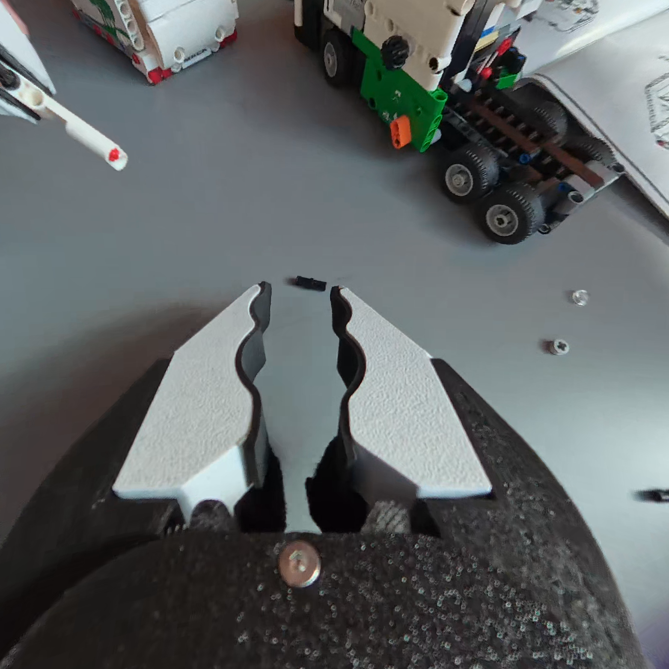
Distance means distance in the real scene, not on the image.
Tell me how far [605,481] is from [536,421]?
0.036 meters

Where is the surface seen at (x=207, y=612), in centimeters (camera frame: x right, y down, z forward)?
(-1.7, 3.6, 4.5)

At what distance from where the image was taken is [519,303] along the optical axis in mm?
191

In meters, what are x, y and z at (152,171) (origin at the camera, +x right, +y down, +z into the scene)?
(-0.108, -0.097, 0.192)

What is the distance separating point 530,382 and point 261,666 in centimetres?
17.1

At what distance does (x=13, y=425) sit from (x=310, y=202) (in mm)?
183

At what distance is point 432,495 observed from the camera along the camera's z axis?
0.065 meters

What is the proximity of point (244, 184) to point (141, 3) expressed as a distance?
0.354 ft

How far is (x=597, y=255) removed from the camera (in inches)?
8.11

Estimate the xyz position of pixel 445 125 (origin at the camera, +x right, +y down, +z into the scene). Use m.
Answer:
(0.064, -0.122, 0.204)

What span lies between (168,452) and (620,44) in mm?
371

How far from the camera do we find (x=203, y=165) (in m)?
0.198

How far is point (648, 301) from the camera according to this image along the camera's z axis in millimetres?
199

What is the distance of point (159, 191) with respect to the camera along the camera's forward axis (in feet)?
0.619

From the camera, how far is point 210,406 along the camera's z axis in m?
0.078

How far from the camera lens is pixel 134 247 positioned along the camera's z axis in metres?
0.176

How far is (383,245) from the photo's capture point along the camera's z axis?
0.194 metres

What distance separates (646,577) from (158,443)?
19.9 centimetres
